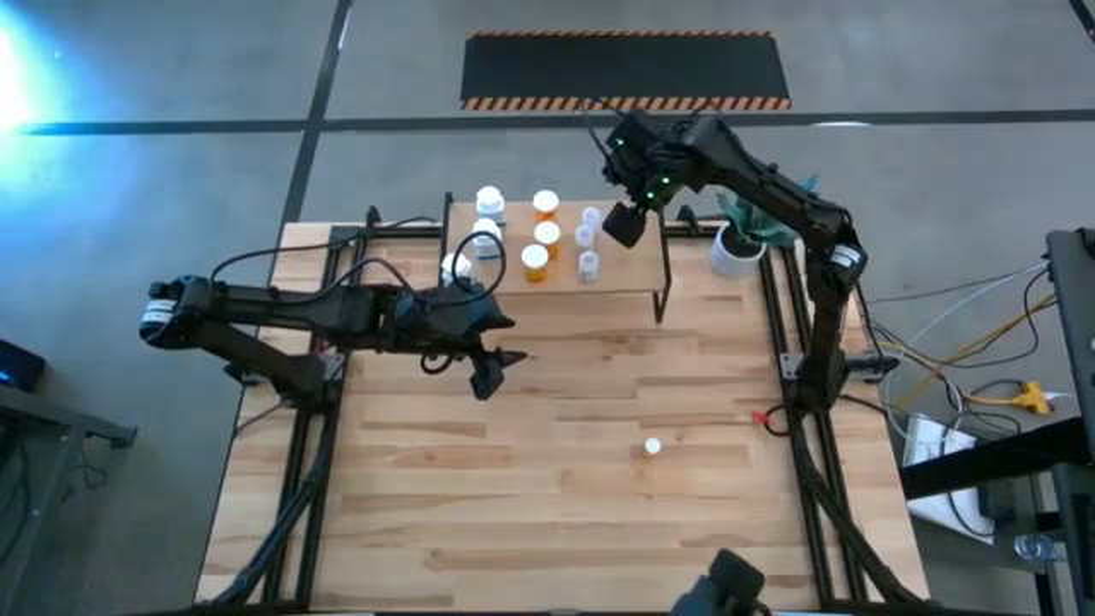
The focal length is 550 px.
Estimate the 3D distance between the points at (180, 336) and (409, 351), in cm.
27.9
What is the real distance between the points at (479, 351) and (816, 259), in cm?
46.6
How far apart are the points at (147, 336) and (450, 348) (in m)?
0.385
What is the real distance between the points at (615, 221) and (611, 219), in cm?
0.6
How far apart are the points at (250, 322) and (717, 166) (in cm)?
61.3
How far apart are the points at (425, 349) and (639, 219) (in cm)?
38.7
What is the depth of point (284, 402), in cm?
92.7
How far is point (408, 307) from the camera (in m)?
0.641
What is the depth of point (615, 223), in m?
0.844
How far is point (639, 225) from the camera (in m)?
0.857
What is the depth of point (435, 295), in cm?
65.4
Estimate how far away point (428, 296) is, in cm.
64.7
